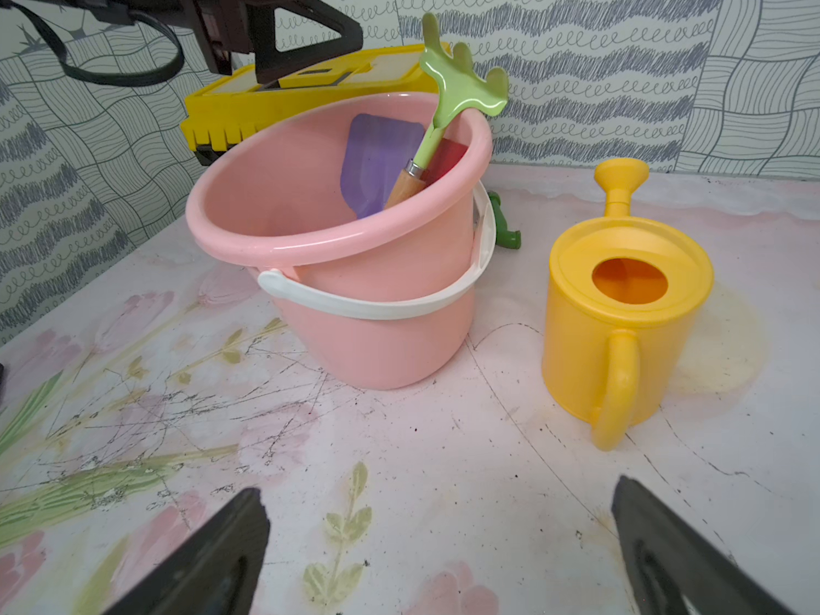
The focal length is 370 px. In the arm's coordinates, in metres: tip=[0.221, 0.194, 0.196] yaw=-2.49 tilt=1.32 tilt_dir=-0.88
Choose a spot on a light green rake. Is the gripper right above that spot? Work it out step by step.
Light green rake: at (432, 138)
Spot straight below the gripper: below the picture
Offset right in the picture ≈ -0.006 m
Offset up in the picture ≈ 0.252 m
Picture right, in the arm's axes = (cos(yaw), sin(yaw)) = (cos(-2.49), sin(-2.49)) = (-0.795, -0.606)
Picture up, in the arm's axes = (-sin(yaw), cos(yaw)) = (0.606, -0.795)
Move = offset right · picture right + offset up · picture up = -0.006 · (-0.795, -0.606) + 0.252 · (0.606, -0.795) = (0.157, -0.197) m
Goal = tip + move = (0.221, 0.194) + (0.157, -0.197) = (0.378, -0.003) m
Distance to move = √(0.157² + (-0.197)²) = 0.252 m
Lined up (within 0.02 m)? 0.252 ≥ 0.02, so no
